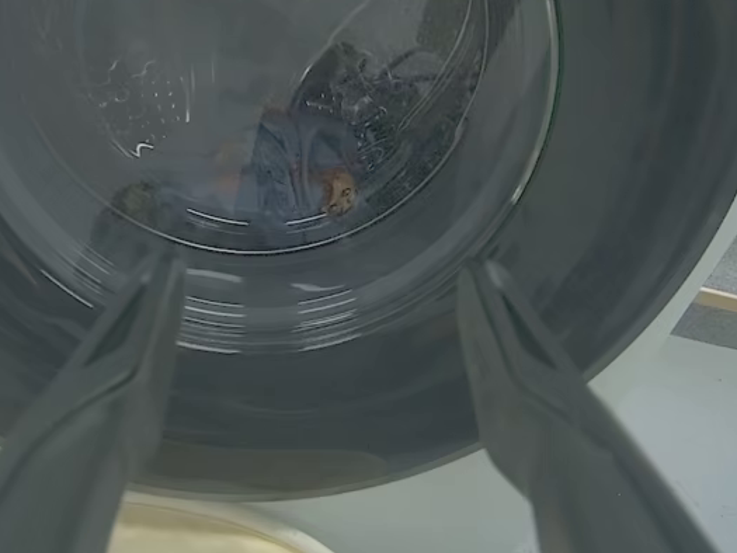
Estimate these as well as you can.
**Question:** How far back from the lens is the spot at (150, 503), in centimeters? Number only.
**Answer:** 47.4

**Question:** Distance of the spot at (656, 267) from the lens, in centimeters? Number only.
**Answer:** 37.8

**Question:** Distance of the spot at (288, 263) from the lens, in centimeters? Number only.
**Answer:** 47.6

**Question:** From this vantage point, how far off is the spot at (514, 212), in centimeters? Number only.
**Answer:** 40.2

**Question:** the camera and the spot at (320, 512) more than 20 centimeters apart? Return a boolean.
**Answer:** true

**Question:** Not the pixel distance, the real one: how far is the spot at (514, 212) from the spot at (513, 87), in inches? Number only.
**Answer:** 2.8

